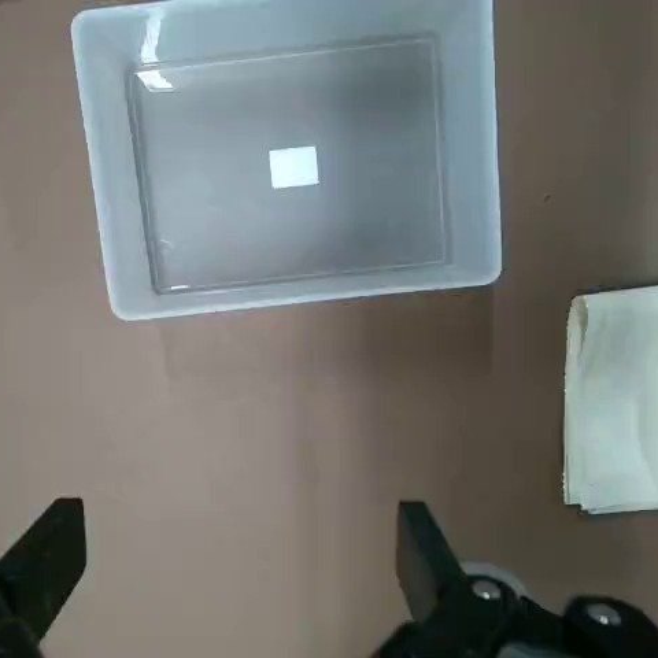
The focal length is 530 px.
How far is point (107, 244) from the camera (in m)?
0.43
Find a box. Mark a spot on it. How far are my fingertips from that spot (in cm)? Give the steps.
Where the fingertips would meet: at (244, 509), depth ≈ 15.6 cm
Box: at (298, 291), depth ≈ 47.2 cm
Ahead = object depth - fingertip depth = 47.2 - 15.6 = 31.6 cm
Right of the fingertips ≈ 3.1 cm
Down from the fingertips ≈ -9.1 cm
Total distance = √(ahead² + right² + down²) = √(31.6² + 3.1² + (-9.1)²) = 33.0 cm
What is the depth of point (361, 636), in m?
0.60
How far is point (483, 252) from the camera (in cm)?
45.0
